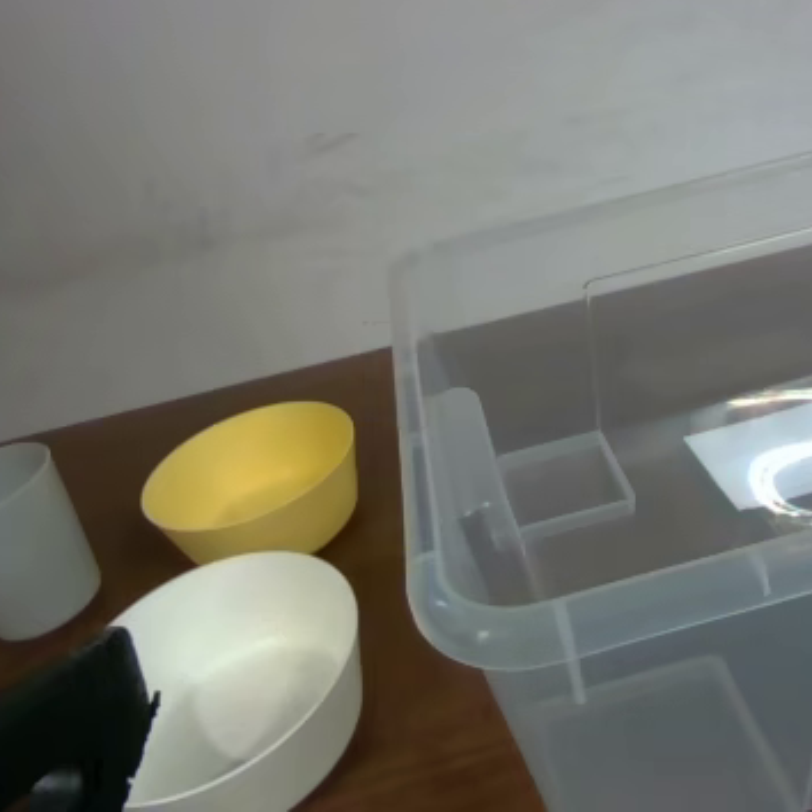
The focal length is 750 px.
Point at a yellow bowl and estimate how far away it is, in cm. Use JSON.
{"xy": [255, 487], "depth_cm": 44.6}
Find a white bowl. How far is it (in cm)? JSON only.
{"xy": [244, 631], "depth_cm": 33.9}
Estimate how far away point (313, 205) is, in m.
0.578
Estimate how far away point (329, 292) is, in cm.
61.2
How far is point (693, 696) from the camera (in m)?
0.187
